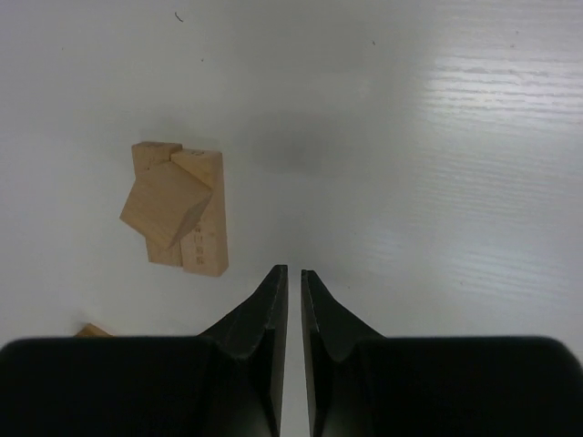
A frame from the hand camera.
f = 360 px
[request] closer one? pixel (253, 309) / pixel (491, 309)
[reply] That would be pixel (253, 309).
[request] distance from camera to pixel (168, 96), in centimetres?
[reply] That's 19.8 cm.
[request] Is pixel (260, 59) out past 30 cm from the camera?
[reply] No.
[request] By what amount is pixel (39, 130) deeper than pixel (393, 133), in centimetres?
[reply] Approximately 5.0 cm.
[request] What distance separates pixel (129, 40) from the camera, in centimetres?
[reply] Estimated at 19.1 cm.
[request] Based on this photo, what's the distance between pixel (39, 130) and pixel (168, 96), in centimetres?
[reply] My estimate is 9.9 cm.
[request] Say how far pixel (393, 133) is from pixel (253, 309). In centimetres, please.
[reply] Estimated: 12.1 cm.
